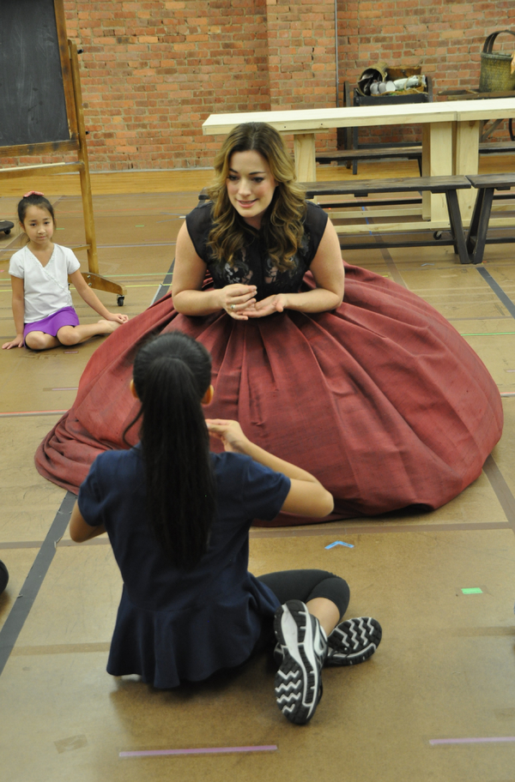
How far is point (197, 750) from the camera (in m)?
1.476
